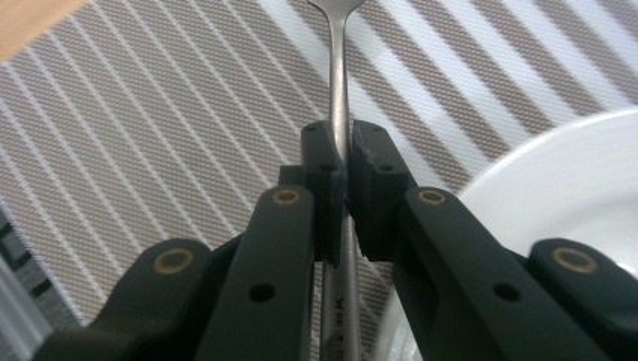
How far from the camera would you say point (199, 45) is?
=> 15.7 centimetres
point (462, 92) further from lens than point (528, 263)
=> yes
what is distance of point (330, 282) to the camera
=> 9.2 centimetres
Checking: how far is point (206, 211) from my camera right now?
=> 14.7 centimetres
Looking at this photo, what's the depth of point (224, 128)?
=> 15.2 centimetres
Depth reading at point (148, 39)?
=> 15.9 centimetres
